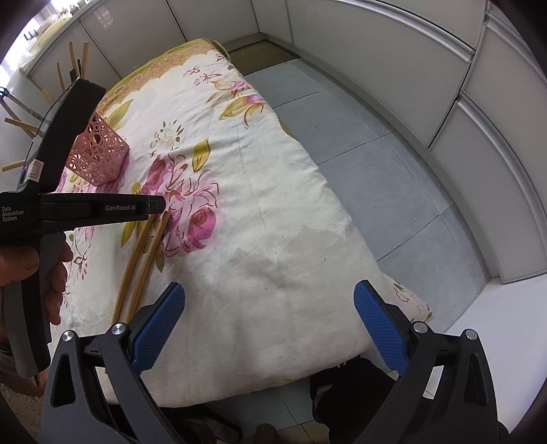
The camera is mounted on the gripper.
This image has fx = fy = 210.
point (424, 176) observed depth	48.7 cm
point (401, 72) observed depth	34.3 cm
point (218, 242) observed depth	18.7 cm
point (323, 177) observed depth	19.3 cm
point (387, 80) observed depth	40.9 cm
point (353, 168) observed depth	53.7 cm
